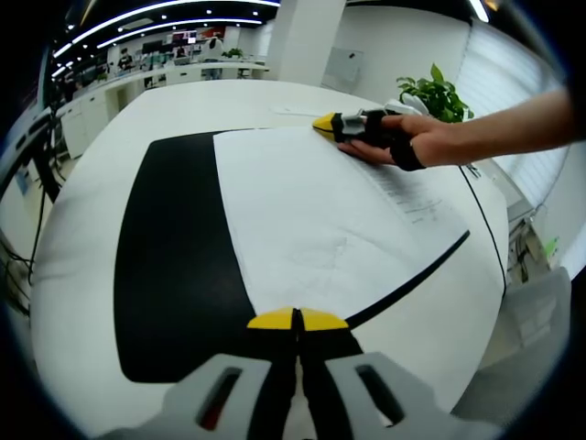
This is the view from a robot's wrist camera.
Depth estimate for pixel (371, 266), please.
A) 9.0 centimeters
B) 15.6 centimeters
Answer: B) 15.6 centimeters
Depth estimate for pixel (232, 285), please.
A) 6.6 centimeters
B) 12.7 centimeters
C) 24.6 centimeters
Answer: B) 12.7 centimeters
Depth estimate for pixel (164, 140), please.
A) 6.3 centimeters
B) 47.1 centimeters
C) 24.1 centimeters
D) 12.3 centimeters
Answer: C) 24.1 centimeters
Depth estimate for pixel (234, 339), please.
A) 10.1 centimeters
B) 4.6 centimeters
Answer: A) 10.1 centimeters
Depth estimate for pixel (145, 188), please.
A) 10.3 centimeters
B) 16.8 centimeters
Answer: B) 16.8 centimeters
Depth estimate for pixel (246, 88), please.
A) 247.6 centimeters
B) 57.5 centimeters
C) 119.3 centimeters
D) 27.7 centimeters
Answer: B) 57.5 centimeters
